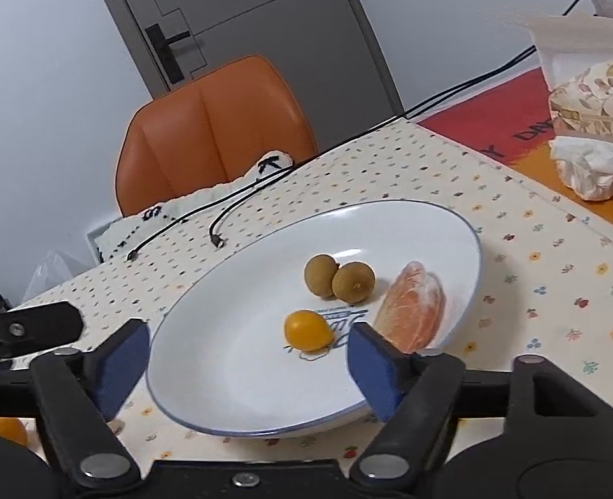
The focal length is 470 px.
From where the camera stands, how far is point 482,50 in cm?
110.7

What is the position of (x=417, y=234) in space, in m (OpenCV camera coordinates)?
(0.071, -0.009, 0.302)

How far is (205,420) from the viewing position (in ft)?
0.736

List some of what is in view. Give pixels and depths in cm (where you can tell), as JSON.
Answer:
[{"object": "small yellow fruit", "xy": [308, 331], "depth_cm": 27.2}, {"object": "orange chair", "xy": [213, 126], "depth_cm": 99.0}, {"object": "small orange fruit", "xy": [9, 429]}]

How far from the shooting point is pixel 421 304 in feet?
0.792

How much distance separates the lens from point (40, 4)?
1.402 m

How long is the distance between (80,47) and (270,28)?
719 millimetres

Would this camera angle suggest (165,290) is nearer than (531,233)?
No

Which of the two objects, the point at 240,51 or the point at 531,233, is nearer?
the point at 531,233

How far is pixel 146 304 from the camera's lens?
0.439 metres

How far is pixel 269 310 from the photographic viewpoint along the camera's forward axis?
0.329m

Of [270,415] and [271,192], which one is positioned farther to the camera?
[271,192]

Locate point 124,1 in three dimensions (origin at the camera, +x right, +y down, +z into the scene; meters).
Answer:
(-0.645, -0.901, 1.473)

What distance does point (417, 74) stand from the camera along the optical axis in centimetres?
155.4

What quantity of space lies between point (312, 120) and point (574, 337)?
1.679m

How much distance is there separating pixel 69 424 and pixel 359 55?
1866 mm

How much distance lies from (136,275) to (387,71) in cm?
153.8

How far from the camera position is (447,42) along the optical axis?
1.255m
